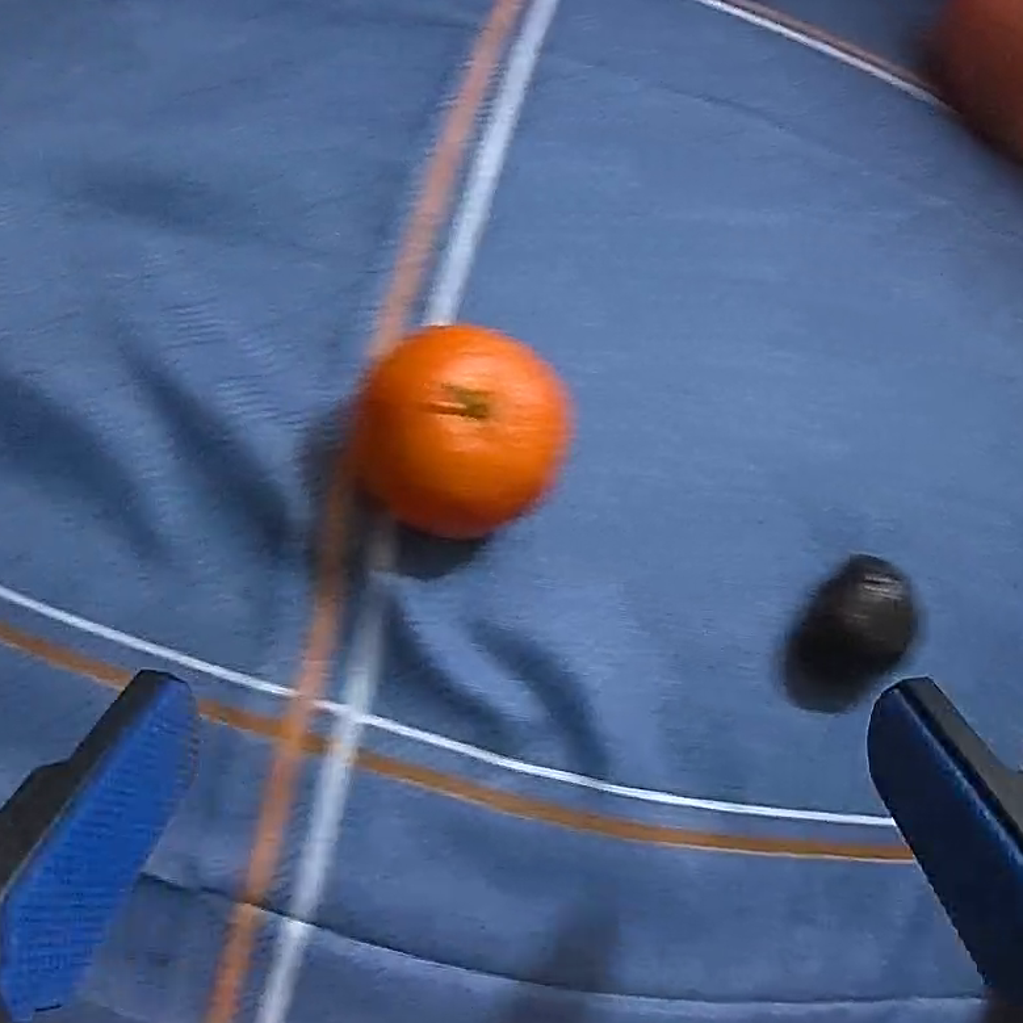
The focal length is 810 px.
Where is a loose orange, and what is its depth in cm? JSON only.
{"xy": [461, 448], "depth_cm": 13.8}
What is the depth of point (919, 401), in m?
0.191
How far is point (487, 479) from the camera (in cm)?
14.0
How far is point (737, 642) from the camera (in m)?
0.165
